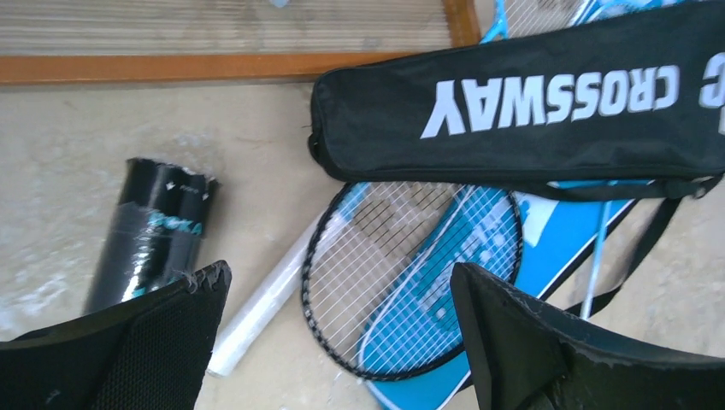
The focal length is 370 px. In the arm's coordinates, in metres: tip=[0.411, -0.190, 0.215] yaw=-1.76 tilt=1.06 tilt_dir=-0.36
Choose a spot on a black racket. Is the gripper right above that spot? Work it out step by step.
Black racket: pixel (398, 228)
Going straight down, the gripper lands at: (299, 277)
Gap right in the picture ≈ 0.088 m
Gap up in the picture ≈ 0.045 m
Picture right, in the arm's axes = (cos(yaw), sin(yaw)) = (cos(-1.76), sin(-1.76)) = (-0.188, -0.982)
Picture up, in the arm's axes = (-sin(yaw), cos(yaw)) = (0.982, -0.188)
Move = gap right × picture right + gap up × picture up = 0.088 × (-0.188, -0.982) + 0.045 × (0.982, -0.188) = (0.028, -0.095) m
New position = tip + move = (0.411, -0.190) + (0.028, -0.095) = (0.439, -0.285) m
Distance to move = √(0.028² + (-0.095)²) = 0.099 m
Lined up (within 0.02 m)? 0.099 ≥ 0.02, so no
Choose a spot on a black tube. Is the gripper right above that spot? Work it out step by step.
Black tube: pixel (150, 254)
Going straight down, the gripper lands at: (299, 277)
Gap right in the picture ≈ -0.104 m
Gap up in the picture ≈ 0.014 m
Picture right, in the arm's axes = (cos(yaw), sin(yaw)) = (cos(-1.76), sin(-1.76)) = (-0.188, -0.982)
Picture up, in the arm's axes = (-sin(yaw), cos(yaw)) = (0.982, -0.188)
Move = gap right × picture right + gap up × picture up = -0.104 × (-0.188, -0.982) + 0.014 × (0.982, -0.188) = (0.033, 0.099) m
New position = tip + move = (0.411, -0.190) + (0.033, 0.099) = (0.444, -0.091) m
Distance to move = √(0.033² + 0.099²) = 0.104 m
Lined up (within 0.02 m)? 0.104 ≥ 0.02, so no
